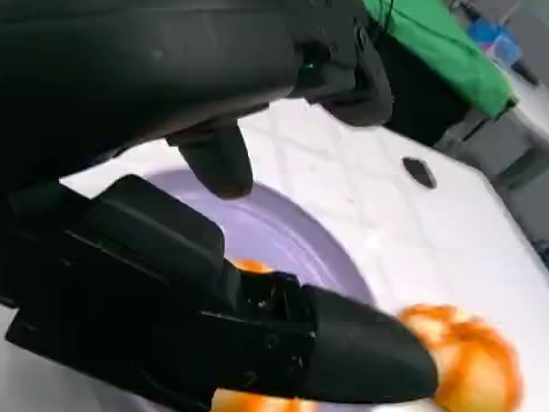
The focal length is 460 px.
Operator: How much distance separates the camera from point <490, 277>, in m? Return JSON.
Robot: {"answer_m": 0.501}
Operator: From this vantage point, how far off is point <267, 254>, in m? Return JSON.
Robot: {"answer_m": 0.335}
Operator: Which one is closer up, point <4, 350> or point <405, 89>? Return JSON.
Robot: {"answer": "point <4, 350>"}
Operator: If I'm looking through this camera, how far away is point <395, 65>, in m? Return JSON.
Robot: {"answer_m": 0.773}
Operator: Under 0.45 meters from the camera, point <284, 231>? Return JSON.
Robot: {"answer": true}
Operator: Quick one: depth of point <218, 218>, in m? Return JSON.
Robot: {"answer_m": 0.332}
